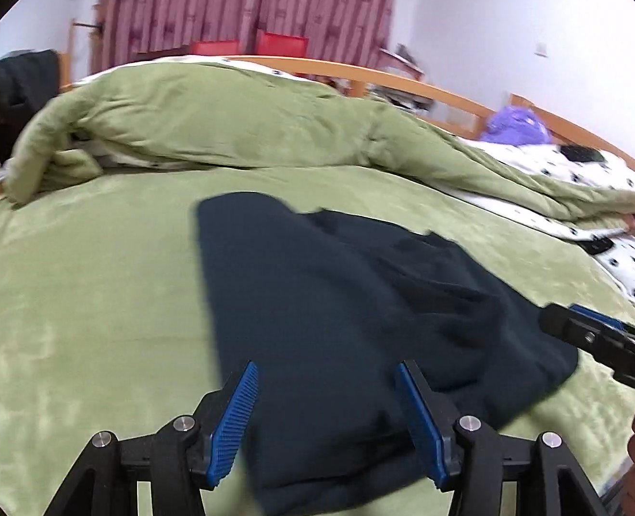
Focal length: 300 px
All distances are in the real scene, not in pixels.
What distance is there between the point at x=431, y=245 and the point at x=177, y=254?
34.3 cm.
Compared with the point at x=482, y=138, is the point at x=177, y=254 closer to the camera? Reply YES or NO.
YES.
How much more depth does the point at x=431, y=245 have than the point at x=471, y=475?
35.1 cm.
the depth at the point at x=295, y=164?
62.3 cm.
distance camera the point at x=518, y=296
31.5 cm.
